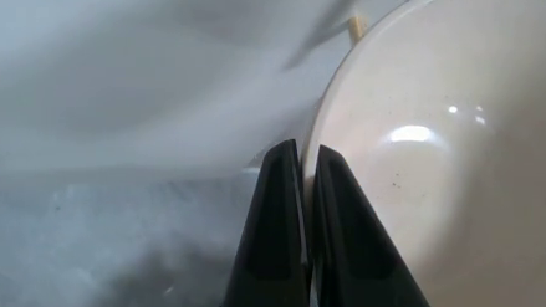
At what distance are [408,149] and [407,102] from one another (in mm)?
21

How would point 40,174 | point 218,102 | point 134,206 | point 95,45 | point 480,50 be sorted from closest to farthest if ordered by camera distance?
point 480,50 < point 95,45 < point 218,102 < point 40,174 < point 134,206

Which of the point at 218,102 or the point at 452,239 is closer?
the point at 452,239

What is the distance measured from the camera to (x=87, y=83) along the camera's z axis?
31.0 cm

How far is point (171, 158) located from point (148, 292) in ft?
1.009

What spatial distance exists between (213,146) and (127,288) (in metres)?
0.361

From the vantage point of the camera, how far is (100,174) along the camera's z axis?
0.606m

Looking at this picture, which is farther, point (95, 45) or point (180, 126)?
point (180, 126)

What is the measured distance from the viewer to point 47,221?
68.9cm

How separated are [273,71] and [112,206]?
0.524m

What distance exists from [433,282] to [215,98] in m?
0.257

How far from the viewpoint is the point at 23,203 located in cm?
68.2

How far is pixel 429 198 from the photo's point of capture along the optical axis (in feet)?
0.587

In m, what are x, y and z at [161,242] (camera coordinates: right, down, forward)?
(-0.210, 0.168, 0.750)

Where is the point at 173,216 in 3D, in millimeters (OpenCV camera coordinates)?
(-191, 121, 770)

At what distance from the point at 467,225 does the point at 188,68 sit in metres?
0.220

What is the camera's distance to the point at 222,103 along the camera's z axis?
38.5 centimetres

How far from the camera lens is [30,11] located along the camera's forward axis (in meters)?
0.219

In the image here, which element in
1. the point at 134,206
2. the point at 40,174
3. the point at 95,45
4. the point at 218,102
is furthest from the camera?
the point at 134,206

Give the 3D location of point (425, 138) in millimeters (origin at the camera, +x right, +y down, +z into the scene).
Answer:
(67, -6, 179)

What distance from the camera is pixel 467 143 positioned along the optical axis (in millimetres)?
181

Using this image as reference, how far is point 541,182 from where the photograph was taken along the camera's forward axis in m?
0.172

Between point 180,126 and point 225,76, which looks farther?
point 180,126
